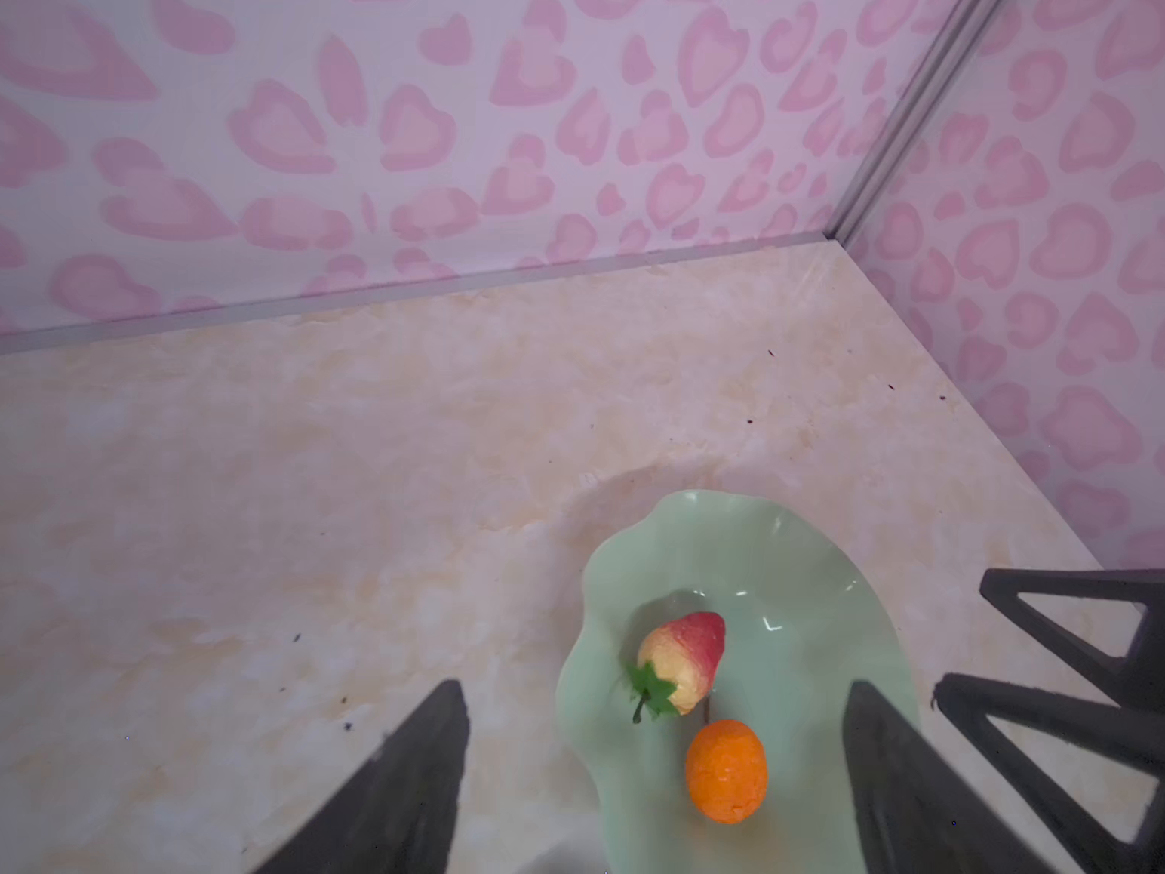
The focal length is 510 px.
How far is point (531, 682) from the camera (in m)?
0.329
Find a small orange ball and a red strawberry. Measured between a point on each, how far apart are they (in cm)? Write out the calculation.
Small orange ball: at (726, 774), depth ≈ 28.8 cm
Red strawberry: at (681, 652), depth ≈ 31.0 cm
Difference across the image ≈ 6.1 cm
Depth difference = 31.0 - 28.8 = 2.2 cm
Distance = √(difference across the image² + depth difference²) = √(6.1² + 2.2²) = 6.5 cm
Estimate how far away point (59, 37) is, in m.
0.282
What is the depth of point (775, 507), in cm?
37.4
